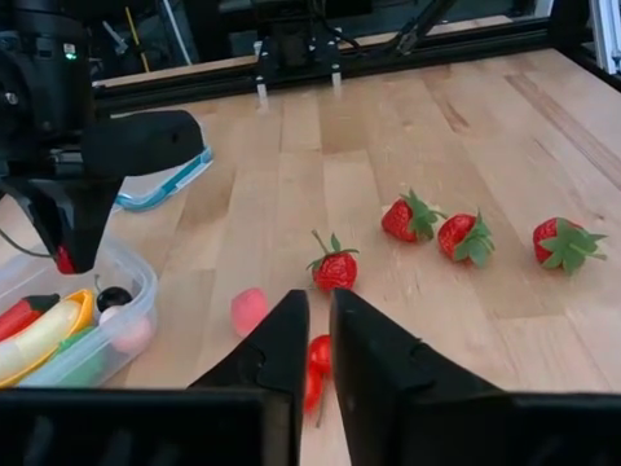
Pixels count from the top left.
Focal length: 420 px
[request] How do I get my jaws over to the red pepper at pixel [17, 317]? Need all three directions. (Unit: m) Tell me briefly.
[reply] Roughly 0.196 metres left, 0.097 metres down and 0.158 metres forward.
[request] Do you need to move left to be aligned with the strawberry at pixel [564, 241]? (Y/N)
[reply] N
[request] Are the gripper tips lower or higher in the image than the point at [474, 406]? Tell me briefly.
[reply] In the image, the gripper tips appear higher than the point at [474, 406].
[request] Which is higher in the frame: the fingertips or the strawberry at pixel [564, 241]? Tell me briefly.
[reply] In the frame, the strawberry at pixel [564, 241] appears higher than the fingertips.
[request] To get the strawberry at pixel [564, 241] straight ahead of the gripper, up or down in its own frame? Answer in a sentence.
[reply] In gripper coordinates, the vertical direction toward the strawberry at pixel [564, 241] is down.
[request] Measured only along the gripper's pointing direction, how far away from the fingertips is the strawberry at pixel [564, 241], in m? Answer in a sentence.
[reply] It's 0.155 metres.
